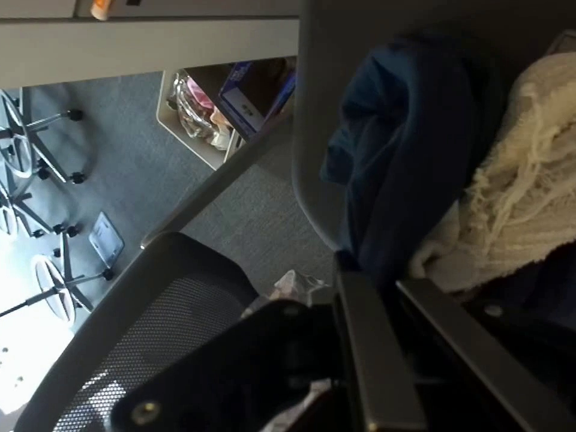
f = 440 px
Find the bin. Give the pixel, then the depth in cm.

(194, 120), 165 cm

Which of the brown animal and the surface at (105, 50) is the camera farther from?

This image doesn't seem to have a brown animal in it.

